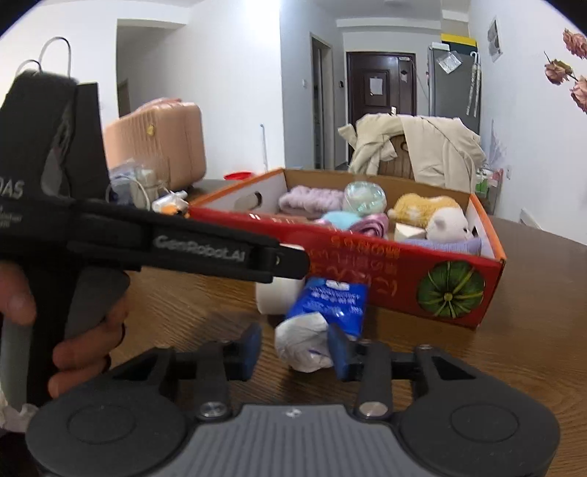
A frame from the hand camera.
The direct distance between the pink suitcase near (161,143) and the red cardboard box near (433,268) works out to 0.604 metres.
The direct distance between the white sponge cylinder near (273,299) and pixel (215,155) works out to 3.323 metres.
The direct distance between pixel (488,262) and pixel (97,180) works out to 0.660 metres.
The direct distance between pixel (414,145) and pixel (404,95) works out to 3.746 metres.
The direct distance between pixel (270,32) and pixel (319,356) works out to 3.081 metres.
The distance between the camera and the white sponge cylinder near (273,299) comes out to 0.211 metres.
